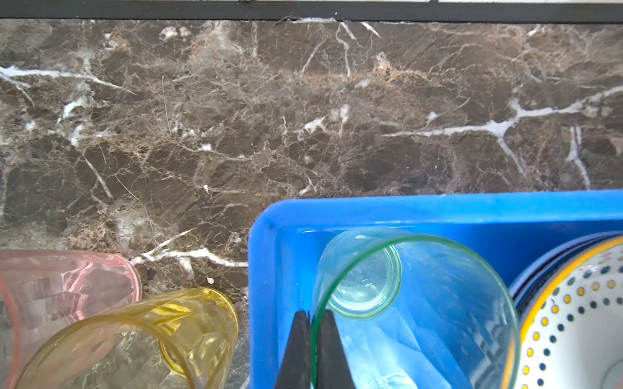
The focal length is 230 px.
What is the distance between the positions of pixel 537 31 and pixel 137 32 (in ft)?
1.213

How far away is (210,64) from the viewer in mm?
213

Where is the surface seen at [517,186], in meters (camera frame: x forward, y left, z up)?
(0.199, -0.176, 0.006)

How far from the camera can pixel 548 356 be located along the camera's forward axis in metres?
0.151

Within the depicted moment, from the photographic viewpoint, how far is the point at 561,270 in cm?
13.1

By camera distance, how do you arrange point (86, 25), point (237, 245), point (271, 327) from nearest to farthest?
point (271, 327) < point (237, 245) < point (86, 25)

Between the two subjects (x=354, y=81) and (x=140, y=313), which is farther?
(x=354, y=81)

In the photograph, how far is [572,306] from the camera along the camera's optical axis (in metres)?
0.154

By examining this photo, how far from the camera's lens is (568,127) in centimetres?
20.4

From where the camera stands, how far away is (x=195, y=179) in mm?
202

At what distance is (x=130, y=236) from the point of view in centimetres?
19.8

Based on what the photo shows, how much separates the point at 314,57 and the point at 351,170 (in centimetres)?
10.3

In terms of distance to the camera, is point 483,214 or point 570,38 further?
point 570,38

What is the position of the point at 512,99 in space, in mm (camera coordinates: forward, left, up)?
(207, -179, 79)

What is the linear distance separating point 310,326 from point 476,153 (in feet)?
0.654

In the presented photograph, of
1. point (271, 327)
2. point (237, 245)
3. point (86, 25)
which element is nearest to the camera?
point (271, 327)

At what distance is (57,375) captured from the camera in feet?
0.362

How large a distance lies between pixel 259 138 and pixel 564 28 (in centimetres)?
29.5

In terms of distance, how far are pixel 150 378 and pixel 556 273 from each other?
287 mm

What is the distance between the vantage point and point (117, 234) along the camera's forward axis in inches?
7.80

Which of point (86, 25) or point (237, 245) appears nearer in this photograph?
point (237, 245)

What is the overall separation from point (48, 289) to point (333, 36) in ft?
1.044

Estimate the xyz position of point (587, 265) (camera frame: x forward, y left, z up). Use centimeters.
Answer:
(13.6, -16.1, -3.9)
